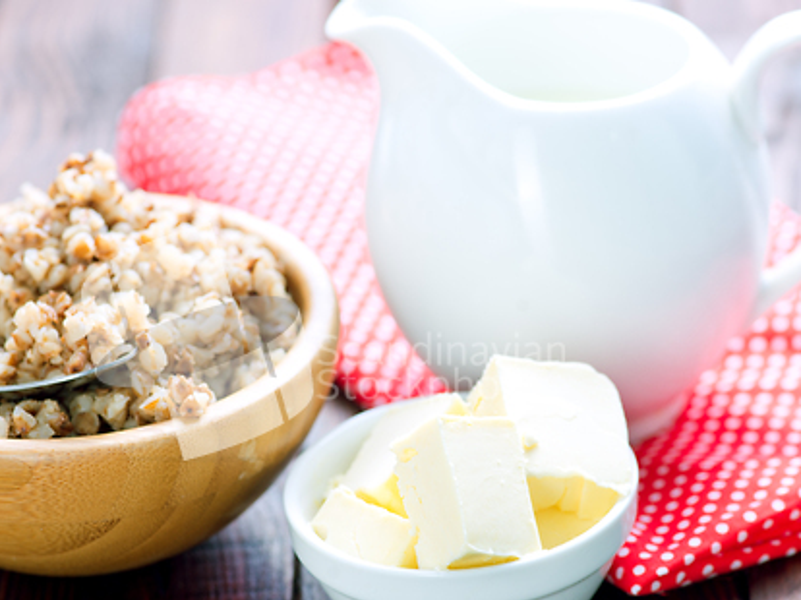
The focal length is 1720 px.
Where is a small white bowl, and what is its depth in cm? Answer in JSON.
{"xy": [447, 595], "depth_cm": 44.4}
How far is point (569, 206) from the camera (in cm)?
49.9
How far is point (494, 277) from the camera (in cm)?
51.2
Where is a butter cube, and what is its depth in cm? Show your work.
Position in the image: (560, 419)
Endpoints: (488, 366), (631, 473)
Size in pixels = sqrt((631 - 488)**2 + (473 - 366)**2) = 179 px
Real size ~ 5.0 cm
Depth = focal length * real size / size in pixels = 1720 * 5.0 / 179 = 48.0 cm
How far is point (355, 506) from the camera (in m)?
0.46
